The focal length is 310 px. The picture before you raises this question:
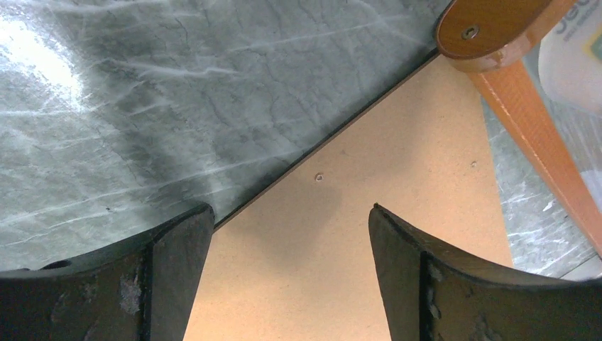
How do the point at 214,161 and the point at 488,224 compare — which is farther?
the point at 488,224

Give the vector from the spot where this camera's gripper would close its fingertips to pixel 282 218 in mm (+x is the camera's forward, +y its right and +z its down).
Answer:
(18, -3, 8)

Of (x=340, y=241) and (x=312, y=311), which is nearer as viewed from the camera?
(x=340, y=241)

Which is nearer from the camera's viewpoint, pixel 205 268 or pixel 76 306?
pixel 76 306

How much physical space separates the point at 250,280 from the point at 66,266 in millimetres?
122

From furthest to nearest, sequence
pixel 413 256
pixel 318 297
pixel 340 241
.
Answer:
pixel 318 297 → pixel 340 241 → pixel 413 256

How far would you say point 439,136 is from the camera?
0.18m

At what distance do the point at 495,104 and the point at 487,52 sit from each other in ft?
0.15

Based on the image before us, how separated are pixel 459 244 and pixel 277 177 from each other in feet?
0.59

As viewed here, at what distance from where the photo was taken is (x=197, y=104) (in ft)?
0.40

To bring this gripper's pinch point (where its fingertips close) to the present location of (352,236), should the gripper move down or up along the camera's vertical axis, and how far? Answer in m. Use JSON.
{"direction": "down", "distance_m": 0.023}

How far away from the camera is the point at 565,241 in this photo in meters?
0.35

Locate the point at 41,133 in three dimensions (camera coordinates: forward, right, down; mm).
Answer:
(108, -93, -14)

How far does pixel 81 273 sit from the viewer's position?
6.3 cm

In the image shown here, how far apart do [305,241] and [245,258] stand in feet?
0.12

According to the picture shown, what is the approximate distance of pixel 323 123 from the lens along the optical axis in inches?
5.78

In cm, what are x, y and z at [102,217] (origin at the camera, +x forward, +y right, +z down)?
(13.4, -8.7, 2.0)

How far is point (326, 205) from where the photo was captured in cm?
17.3

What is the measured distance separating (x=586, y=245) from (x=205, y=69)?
19.74 inches

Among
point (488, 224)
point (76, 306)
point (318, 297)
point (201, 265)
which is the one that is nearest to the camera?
point (76, 306)

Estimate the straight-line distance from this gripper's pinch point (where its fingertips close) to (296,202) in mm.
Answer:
16

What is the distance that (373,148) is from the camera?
0.16 metres

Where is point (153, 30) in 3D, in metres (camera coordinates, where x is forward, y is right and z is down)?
(0.103, -0.050, -0.048)

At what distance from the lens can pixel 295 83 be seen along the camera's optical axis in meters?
0.13

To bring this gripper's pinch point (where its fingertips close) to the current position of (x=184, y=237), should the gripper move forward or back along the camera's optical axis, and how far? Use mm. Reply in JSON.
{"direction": "back", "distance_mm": 33}

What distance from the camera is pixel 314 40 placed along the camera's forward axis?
124 millimetres

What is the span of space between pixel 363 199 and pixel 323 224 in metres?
0.03
